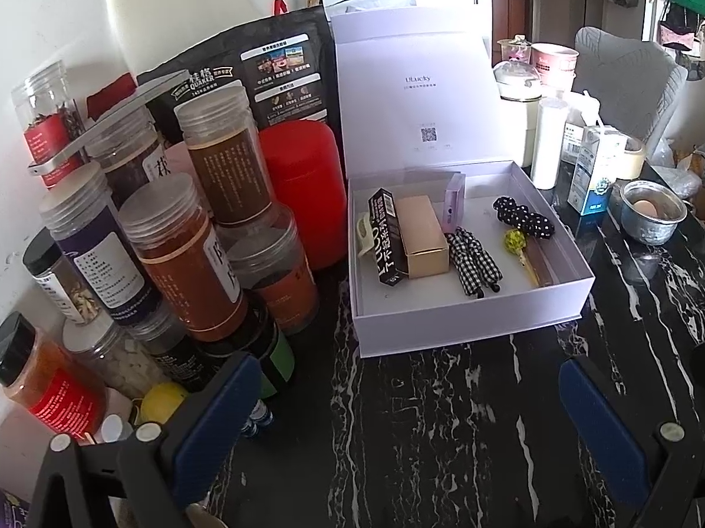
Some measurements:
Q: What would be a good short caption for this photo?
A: Open box and jars on a marbled black counter
Q: Estimate how far from the lens the purple packet located at 454,202 is. Answer in centimeters.
A: Approximately 38.3 centimeters.
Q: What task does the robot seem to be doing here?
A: Packing or unpacking small items
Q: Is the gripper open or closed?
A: Open
Q: depth of the yellow-green hair stick located at 518,243
Answer in centimeters.
A: Looks like 39.3 centimeters.
Q: Order the black carton located at 388,238 and the open lavender gift box located at 468,323 by distance to the camera: which is closest?
A: Should be the open lavender gift box.
